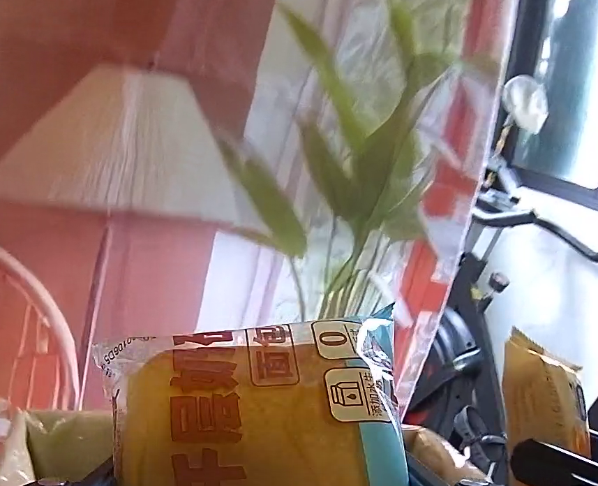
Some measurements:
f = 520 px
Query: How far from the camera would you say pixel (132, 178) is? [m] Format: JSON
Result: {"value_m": 0.422}
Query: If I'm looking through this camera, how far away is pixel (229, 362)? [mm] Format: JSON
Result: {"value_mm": 127}
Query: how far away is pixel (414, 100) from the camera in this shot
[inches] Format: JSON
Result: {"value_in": 23.0}
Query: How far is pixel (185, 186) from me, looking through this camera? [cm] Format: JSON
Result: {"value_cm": 45.4}
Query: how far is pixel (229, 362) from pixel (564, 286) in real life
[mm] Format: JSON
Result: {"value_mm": 1459}
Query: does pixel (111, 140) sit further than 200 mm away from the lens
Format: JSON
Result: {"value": true}
